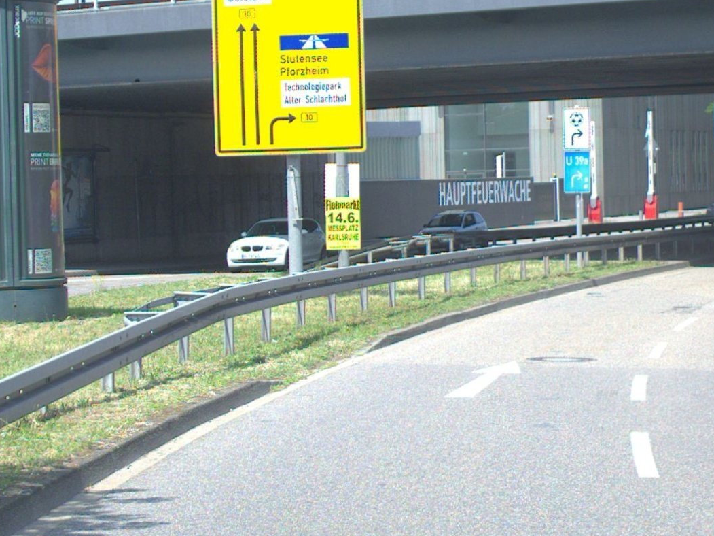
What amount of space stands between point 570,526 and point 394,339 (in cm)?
1555

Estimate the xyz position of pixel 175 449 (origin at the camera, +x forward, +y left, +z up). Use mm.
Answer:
(15378, 1200, -1190)

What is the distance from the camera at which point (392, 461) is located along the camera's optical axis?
1476 cm

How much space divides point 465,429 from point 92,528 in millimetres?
6064

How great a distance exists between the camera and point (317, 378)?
71.7ft

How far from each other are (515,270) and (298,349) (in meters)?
17.5

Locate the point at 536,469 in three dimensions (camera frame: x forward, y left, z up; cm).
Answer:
(1454, -112, -125)

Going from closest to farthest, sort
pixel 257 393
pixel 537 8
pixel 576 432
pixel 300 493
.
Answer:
pixel 300 493
pixel 576 432
pixel 257 393
pixel 537 8

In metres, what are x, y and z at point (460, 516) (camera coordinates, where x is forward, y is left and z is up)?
(12.14, -0.54, -1.29)

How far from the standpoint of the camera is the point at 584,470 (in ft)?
47.3

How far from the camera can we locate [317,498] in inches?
508

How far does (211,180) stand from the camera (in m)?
79.5

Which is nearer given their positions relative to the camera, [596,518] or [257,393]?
[596,518]

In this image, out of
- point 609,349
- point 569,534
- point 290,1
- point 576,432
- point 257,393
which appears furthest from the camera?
point 290,1

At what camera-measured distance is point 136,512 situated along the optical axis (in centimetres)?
1230

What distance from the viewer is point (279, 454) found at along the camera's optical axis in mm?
15260

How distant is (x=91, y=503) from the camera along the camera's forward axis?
1255 centimetres

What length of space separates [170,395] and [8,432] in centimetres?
344

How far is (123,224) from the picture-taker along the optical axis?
73.6m

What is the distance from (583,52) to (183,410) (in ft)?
133

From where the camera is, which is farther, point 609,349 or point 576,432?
point 609,349

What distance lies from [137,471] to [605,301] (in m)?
24.2

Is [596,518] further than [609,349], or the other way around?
[609,349]
